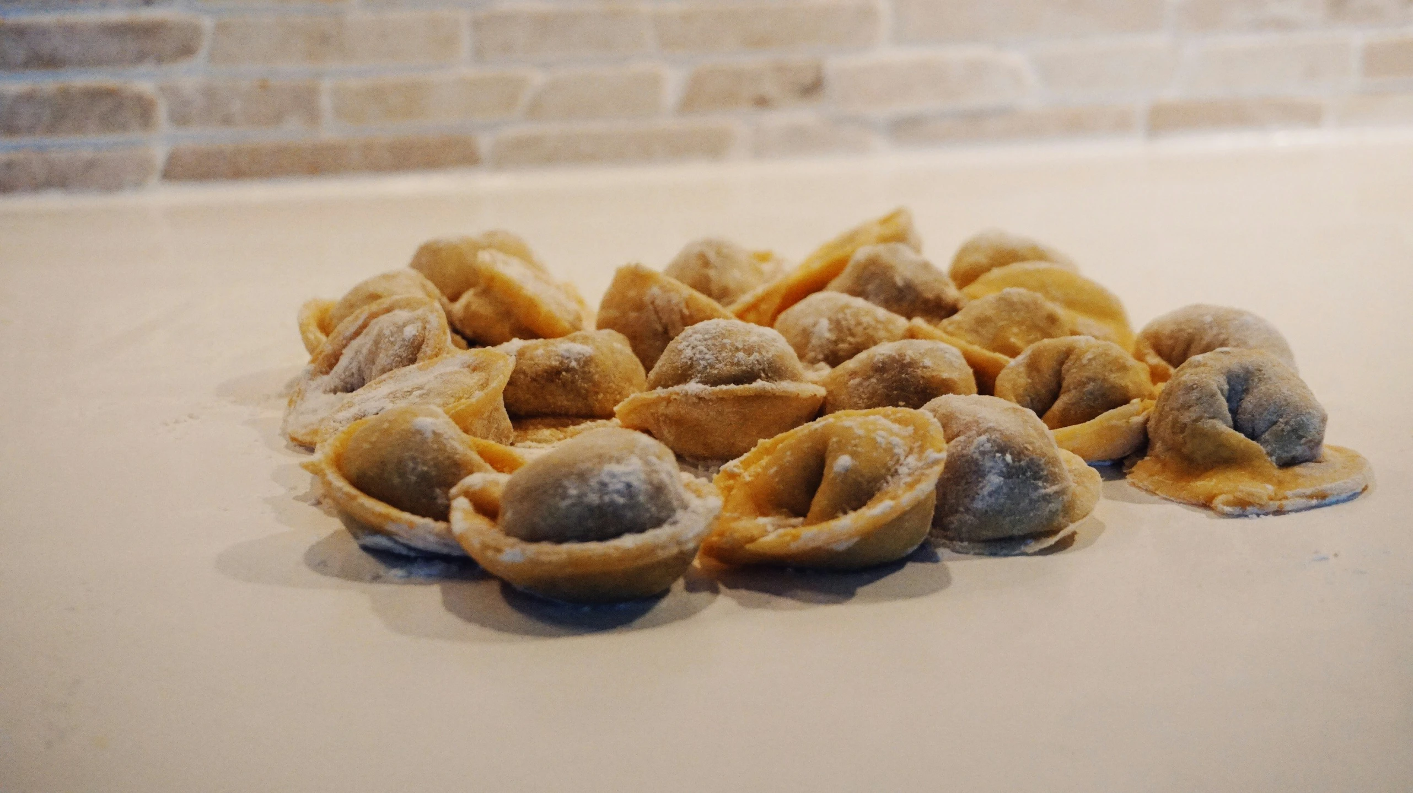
[request] Tell which of the grey speckled brick at pixel 318,157 and the pile of dumplings at pixel 783,405 is physically bigger.
(A) the pile of dumplings (B) the grey speckled brick
[reply] (A)
[request] So which is further, the grey speckled brick at pixel 318,157 or the pile of dumplings at pixel 783,405?
(A) the pile of dumplings (B) the grey speckled brick
[reply] (B)
